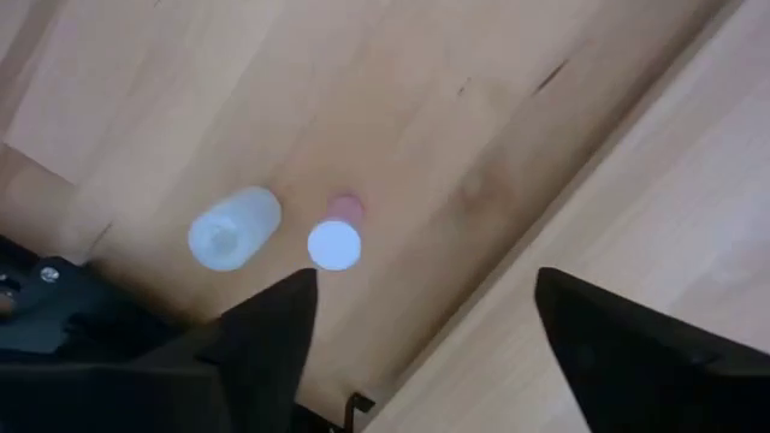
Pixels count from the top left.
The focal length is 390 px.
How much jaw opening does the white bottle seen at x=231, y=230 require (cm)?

3.1 cm

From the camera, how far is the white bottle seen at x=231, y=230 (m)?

0.195 m

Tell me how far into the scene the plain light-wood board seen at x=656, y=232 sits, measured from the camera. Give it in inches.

8.4 in

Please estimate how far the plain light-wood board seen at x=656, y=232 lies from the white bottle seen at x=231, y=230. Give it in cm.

22.7 cm

